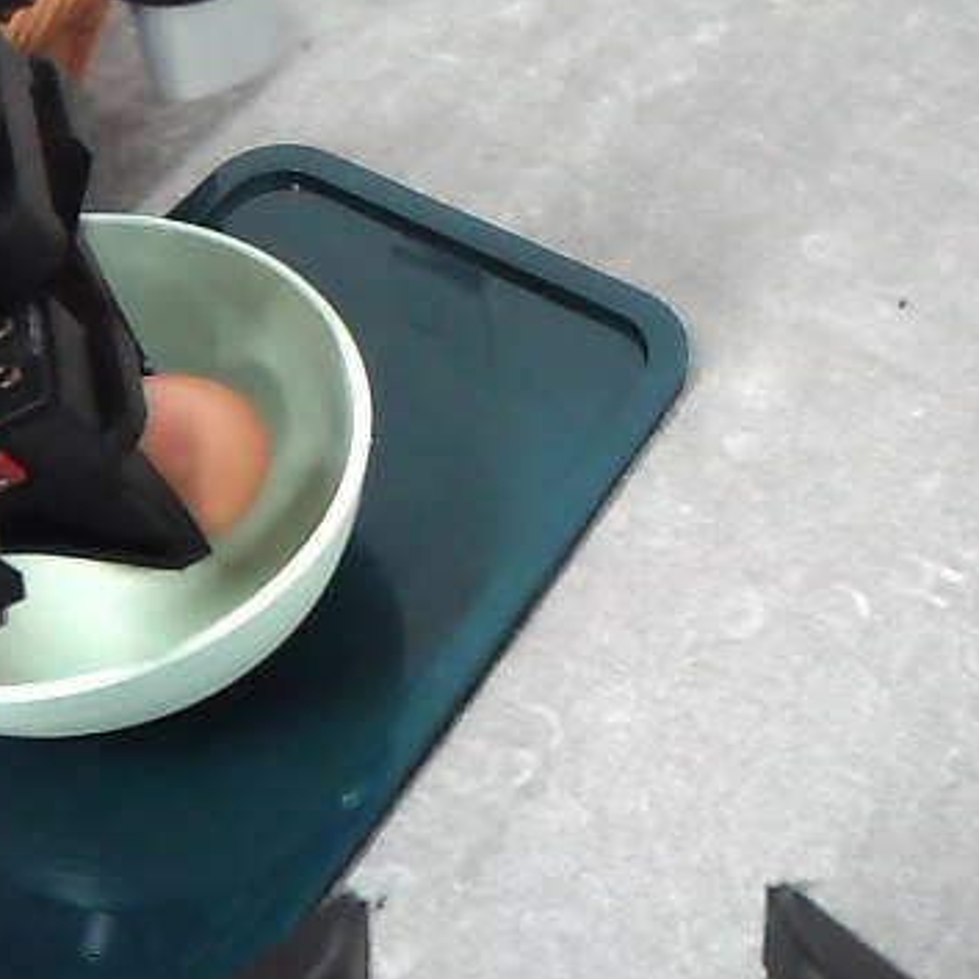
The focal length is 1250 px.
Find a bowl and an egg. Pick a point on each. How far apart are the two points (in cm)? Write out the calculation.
Bowl: at (206, 316), depth: about 31.2 cm
Egg: at (206, 438), depth: about 28.5 cm
Offset in the image plane: about 3.5 cm
Depth offset = 31.2 - 28.5 = 2.7 cm
Total distance = sqrt(offset in the image plane^2 + depth offset^2) = sqrt(3.5^2 + 2.7^2) = 4.4 cm
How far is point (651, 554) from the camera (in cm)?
33.5
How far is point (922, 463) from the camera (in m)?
0.355
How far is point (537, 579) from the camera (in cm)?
32.1
